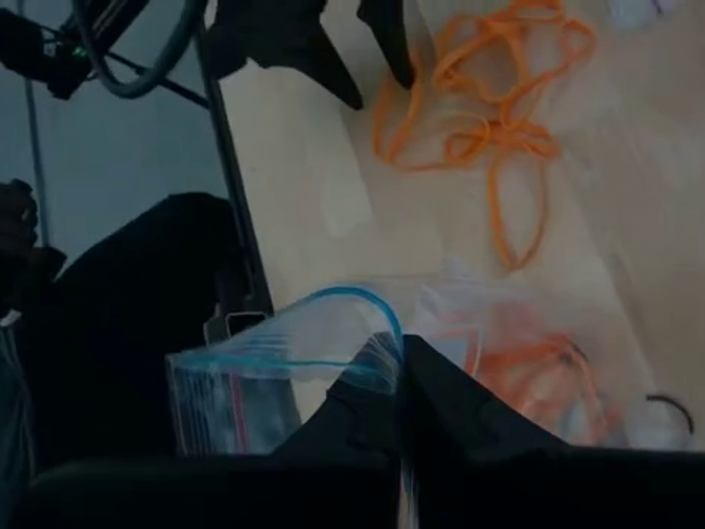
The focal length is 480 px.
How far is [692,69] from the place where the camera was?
24.6 cm

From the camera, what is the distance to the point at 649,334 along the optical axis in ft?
0.82

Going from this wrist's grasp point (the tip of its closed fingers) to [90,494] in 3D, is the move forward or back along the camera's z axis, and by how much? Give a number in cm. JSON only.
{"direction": "back", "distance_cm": 7.5}

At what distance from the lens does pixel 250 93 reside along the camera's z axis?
439 millimetres

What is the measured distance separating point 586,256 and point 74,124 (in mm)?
2514

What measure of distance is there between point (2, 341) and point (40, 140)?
2147 millimetres

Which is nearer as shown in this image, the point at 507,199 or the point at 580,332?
the point at 580,332

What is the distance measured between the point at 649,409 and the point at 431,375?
23.2 centimetres

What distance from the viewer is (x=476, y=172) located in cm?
31.1

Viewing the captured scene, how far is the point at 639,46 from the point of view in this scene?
26.0cm

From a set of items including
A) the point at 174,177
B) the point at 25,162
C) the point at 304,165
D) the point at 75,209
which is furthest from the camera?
the point at 25,162

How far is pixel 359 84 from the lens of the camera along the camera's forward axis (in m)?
0.37

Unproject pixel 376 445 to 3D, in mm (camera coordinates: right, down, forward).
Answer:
(3, 22, 56)

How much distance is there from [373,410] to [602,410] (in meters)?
0.24

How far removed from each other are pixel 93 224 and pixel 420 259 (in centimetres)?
209.9

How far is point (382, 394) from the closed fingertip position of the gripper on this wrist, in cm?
3.9

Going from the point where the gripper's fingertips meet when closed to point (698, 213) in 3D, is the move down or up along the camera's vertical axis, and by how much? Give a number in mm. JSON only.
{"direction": "up", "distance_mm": 45}

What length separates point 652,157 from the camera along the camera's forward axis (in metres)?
0.25

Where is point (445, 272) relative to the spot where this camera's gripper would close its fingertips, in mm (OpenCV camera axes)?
(53, -14, 210)

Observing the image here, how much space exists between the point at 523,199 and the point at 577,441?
0.14 meters

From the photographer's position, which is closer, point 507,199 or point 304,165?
point 507,199

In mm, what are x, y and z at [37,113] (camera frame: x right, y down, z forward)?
(-1662, -793, 2459)

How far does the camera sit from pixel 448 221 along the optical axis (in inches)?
12.59

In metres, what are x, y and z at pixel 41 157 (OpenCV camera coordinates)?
(-1.594, -0.546, 2.394)

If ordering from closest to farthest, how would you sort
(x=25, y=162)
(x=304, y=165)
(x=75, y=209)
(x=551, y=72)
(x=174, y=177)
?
(x=551, y=72) < (x=304, y=165) < (x=174, y=177) < (x=75, y=209) < (x=25, y=162)

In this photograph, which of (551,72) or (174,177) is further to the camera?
(174,177)

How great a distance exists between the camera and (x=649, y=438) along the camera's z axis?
248 millimetres
